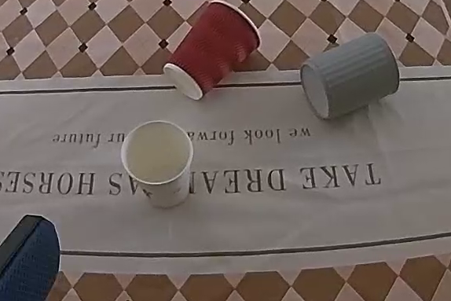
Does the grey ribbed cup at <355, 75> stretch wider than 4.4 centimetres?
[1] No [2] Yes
2
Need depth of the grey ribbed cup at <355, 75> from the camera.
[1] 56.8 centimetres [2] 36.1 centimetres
1
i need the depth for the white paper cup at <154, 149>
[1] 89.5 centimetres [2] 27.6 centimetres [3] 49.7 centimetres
3
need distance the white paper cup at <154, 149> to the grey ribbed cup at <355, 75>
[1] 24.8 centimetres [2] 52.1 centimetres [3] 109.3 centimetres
1
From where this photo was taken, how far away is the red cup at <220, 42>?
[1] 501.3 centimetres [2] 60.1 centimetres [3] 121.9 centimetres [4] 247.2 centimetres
2
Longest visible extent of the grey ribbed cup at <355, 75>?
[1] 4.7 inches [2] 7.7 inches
1
